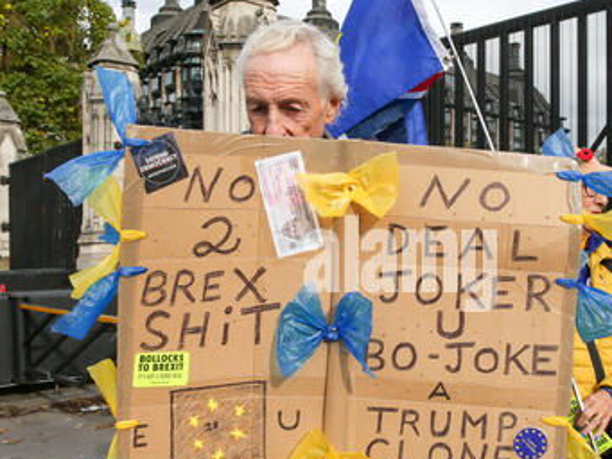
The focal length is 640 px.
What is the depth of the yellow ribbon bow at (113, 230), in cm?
145.4
